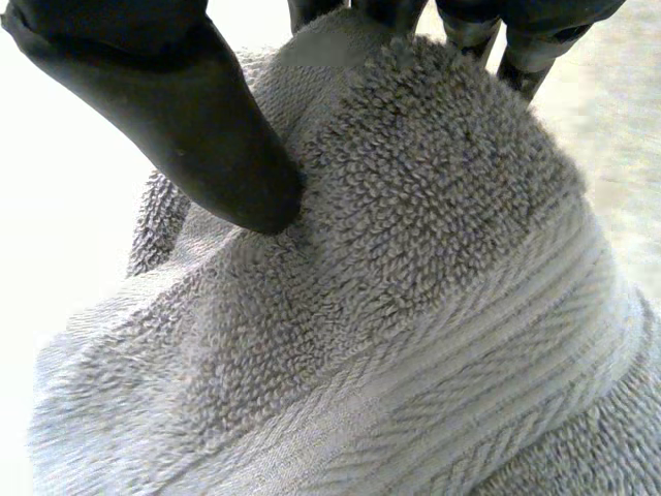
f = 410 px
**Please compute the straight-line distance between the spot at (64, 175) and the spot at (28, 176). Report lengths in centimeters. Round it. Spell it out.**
five centimetres

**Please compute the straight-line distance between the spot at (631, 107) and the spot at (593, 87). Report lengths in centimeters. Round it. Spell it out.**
five centimetres

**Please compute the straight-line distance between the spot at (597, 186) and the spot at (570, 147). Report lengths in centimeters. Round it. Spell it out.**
six centimetres

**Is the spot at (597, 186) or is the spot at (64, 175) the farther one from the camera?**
the spot at (64, 175)

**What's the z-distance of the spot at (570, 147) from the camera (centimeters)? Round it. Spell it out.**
fifty-one centimetres

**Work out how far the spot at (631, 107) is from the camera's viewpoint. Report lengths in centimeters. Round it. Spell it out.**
forty-six centimetres

